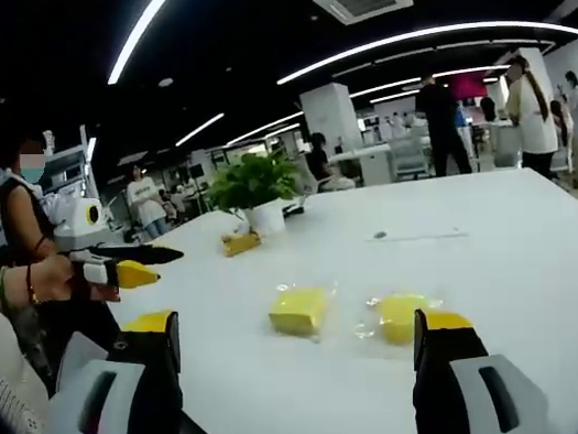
What is the distance between the camera and the surface at (335, 21)?
=> 7.8 feet
I need to know: is the potted plant at (255, 188) nearer the camera than the round block at (400, 316) is?
=> nope
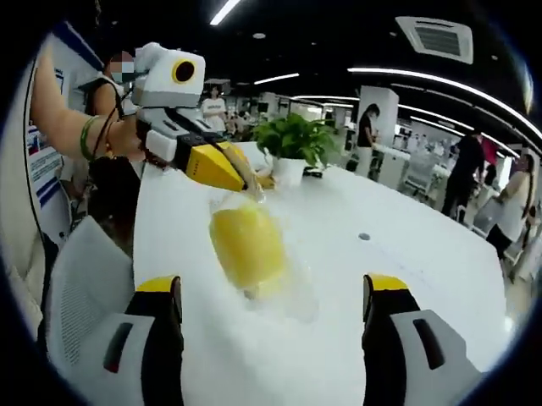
What is the distance between the camera and the surface at (196, 214)?
=> 1.8 feet
I need to know: is the soft yellow block at (246, 244) nearer the camera than the potted green plant at (292, 139) is?
=> yep
